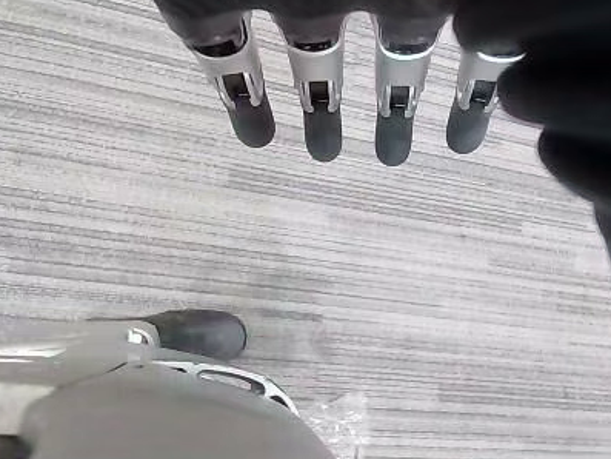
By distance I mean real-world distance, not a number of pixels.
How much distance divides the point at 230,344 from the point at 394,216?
26.2 centimetres

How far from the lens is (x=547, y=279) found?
643 mm

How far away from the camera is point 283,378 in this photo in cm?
57.9

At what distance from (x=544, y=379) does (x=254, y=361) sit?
1.362 ft

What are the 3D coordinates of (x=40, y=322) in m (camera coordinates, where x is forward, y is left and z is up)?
(0.549, 0.278, -0.102)

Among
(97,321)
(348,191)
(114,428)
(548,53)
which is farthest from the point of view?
(348,191)

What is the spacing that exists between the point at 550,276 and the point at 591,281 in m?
0.074

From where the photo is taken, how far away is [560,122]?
0.064 m

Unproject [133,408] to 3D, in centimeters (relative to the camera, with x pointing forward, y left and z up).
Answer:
(13.9, 4.8, -5.1)

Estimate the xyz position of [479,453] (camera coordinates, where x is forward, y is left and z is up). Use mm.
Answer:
(611, -243, -313)

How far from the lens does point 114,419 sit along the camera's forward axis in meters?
0.132

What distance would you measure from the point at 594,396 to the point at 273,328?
1.619 ft

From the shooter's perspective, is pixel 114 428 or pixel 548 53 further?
pixel 114 428

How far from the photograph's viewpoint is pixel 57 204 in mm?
564

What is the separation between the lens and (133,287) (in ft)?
1.847

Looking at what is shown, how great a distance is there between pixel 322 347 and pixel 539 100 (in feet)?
1.805

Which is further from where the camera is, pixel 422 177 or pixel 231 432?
pixel 422 177

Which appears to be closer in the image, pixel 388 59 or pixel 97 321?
pixel 388 59

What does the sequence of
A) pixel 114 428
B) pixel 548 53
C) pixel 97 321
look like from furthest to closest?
pixel 97 321 > pixel 114 428 > pixel 548 53

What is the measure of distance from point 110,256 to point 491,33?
1.823ft

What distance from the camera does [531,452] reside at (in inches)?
24.43

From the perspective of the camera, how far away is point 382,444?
59.2 cm

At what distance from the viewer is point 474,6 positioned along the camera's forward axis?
2.53 inches
